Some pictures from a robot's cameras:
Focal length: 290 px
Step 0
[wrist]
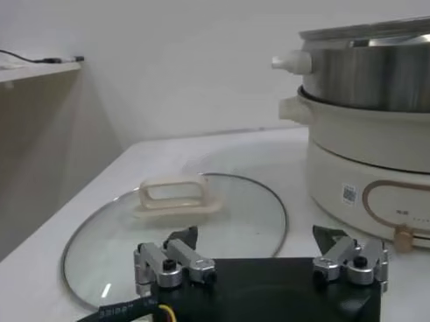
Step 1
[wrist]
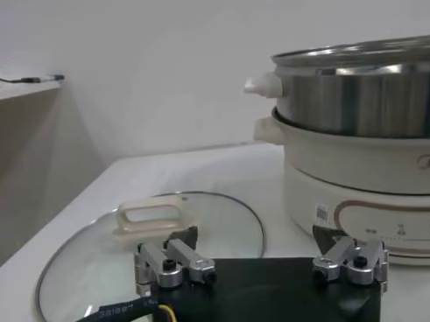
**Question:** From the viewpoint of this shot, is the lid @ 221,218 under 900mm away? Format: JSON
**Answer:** {"estimate": true}

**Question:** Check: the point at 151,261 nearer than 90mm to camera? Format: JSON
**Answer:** {"estimate": false}

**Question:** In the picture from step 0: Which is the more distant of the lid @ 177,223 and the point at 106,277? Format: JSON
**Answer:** {"estimate": "lid @ 177,223"}

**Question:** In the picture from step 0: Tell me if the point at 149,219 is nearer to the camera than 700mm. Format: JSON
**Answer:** {"estimate": true}

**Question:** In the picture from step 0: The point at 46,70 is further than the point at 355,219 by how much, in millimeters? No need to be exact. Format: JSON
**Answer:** {"estimate_mm": 311}

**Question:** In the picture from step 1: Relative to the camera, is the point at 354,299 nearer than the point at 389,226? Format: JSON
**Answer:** {"estimate": true}

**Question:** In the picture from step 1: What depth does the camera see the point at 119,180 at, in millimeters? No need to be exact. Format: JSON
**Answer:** {"estimate_mm": 641}

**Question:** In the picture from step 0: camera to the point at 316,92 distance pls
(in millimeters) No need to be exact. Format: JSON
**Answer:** {"estimate_mm": 319}

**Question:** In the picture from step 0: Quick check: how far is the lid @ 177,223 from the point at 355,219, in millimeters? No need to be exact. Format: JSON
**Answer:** {"estimate_mm": 225}

